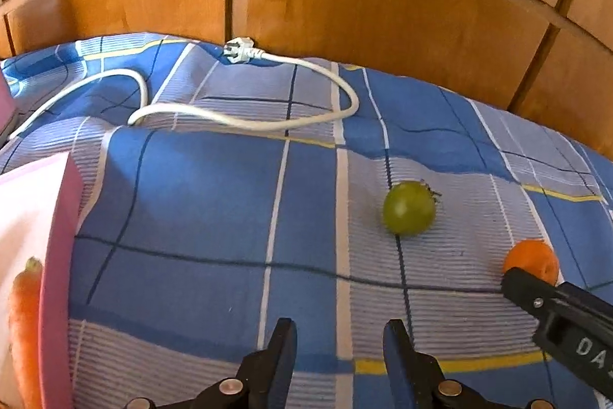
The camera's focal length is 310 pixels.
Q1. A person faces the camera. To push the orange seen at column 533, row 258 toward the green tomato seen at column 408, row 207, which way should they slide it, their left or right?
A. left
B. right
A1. B

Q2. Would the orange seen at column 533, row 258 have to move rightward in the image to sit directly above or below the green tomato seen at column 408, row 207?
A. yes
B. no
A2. B

